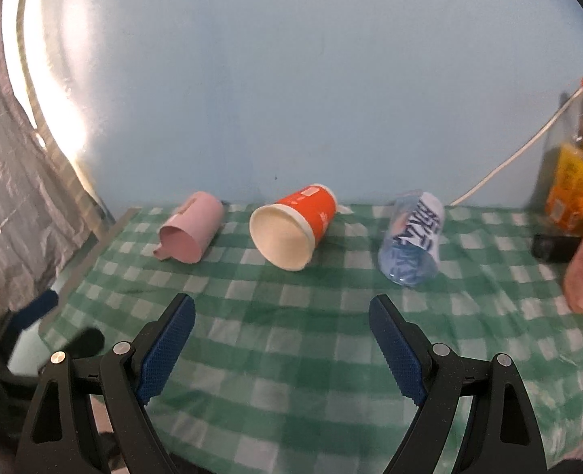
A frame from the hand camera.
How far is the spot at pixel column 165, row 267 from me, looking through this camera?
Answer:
35.6 centimetres
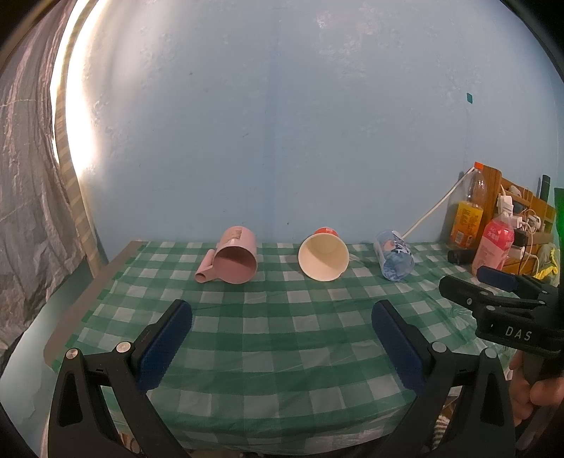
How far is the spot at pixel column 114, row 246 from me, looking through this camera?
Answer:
48.4 centimetres
